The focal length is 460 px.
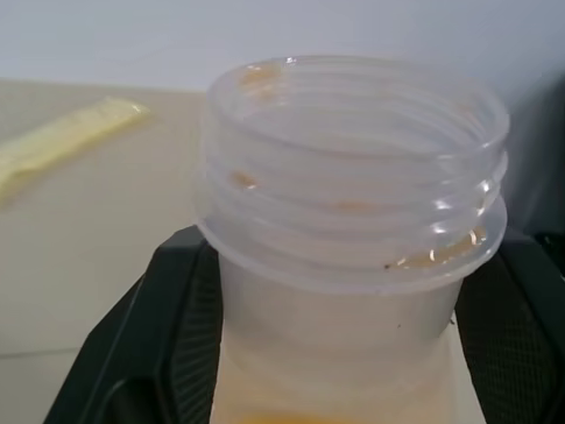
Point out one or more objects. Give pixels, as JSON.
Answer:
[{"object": "flask", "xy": [353, 150]}]

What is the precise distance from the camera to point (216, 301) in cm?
7.7

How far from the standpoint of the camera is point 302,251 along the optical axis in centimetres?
6.7

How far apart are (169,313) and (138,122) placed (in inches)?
16.82

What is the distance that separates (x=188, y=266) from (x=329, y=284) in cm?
2.2

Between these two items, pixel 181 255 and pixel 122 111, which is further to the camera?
pixel 122 111

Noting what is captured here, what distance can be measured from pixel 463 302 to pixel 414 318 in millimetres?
12

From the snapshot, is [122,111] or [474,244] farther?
[122,111]

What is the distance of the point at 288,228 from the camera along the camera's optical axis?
6.8 cm

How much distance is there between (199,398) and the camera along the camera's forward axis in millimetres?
69

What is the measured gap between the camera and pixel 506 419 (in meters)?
0.067

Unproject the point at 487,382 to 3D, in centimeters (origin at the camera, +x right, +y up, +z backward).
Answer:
(3.3, -2.7, -7.2)

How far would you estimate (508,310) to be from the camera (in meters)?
0.065

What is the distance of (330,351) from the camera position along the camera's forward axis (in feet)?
0.250

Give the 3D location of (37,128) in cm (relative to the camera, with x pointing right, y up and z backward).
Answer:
(-21.0, 7.2, -40.5)

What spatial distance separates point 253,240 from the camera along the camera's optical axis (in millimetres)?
69

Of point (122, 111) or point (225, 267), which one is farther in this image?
point (122, 111)
